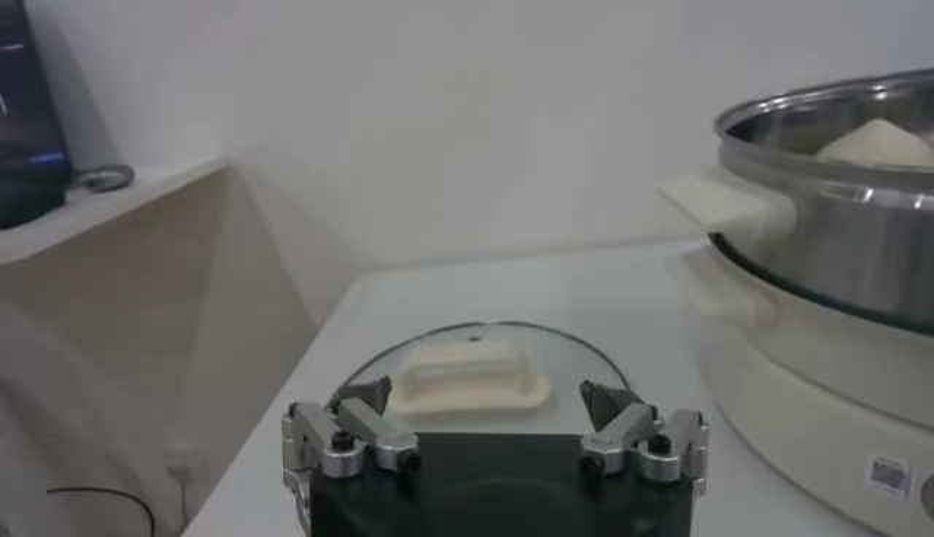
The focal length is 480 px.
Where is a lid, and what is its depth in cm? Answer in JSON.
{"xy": [488, 377], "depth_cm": 39.4}
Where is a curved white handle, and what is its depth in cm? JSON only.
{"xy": [734, 207], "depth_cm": 25.5}
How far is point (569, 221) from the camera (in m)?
0.68
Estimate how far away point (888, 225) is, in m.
0.21
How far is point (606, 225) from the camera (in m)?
0.68
